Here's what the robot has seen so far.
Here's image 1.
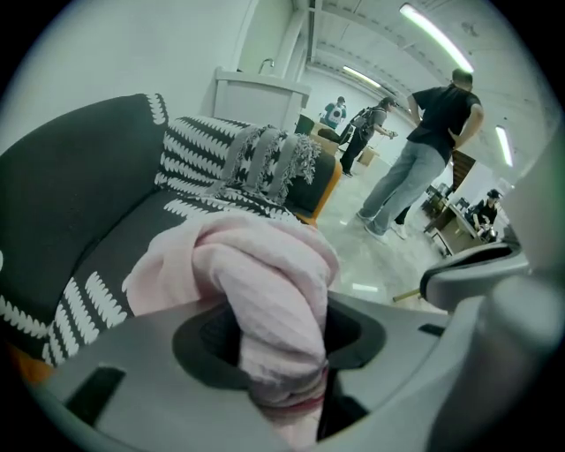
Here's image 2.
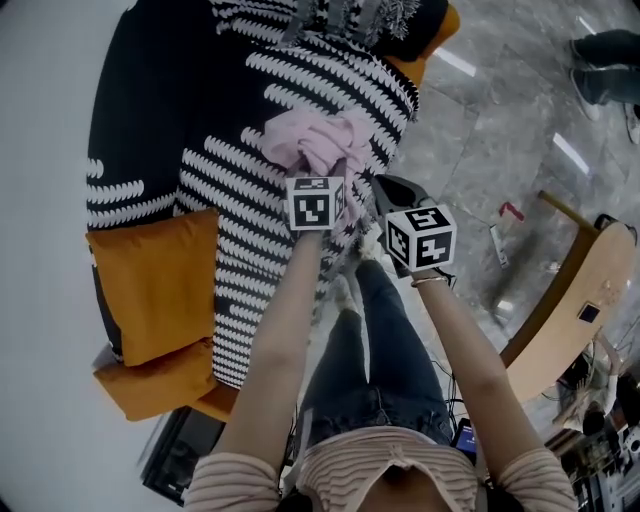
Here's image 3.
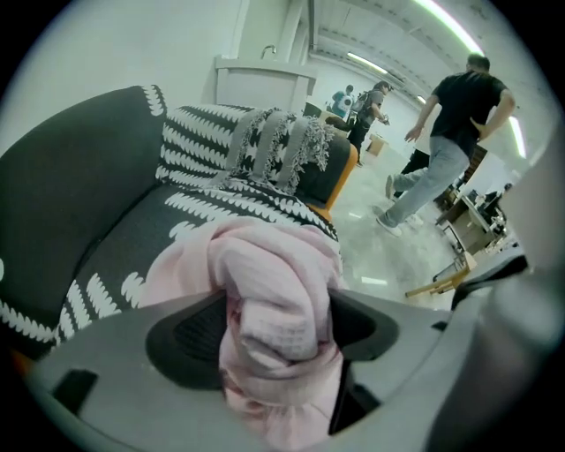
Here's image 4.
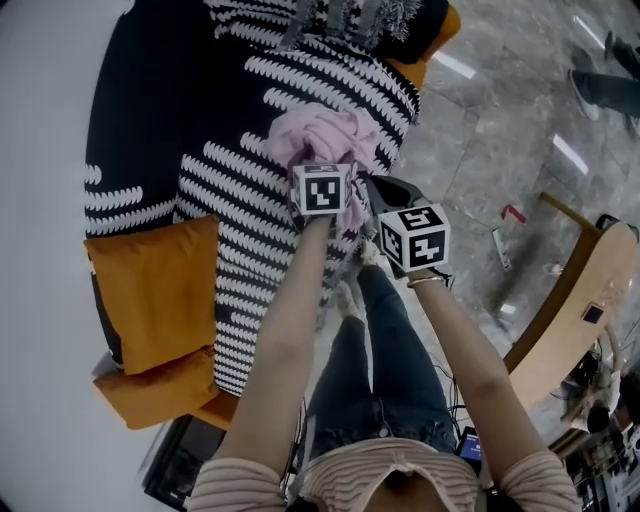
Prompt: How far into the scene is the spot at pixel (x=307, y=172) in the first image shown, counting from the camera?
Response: I'd estimate 32.6cm.

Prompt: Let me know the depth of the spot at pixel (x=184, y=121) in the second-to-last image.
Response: Somewhere near 25.6cm.

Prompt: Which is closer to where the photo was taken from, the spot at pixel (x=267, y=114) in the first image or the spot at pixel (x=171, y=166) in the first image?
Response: It's the spot at pixel (x=171, y=166) in the first image.

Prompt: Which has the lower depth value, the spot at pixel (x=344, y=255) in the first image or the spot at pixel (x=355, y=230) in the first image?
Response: The spot at pixel (x=344, y=255) in the first image is the nearer one.

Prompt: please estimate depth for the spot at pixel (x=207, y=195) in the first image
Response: Roughly 32.2cm.

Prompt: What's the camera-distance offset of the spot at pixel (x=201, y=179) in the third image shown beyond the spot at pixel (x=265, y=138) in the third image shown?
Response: My estimate is 4.2cm.

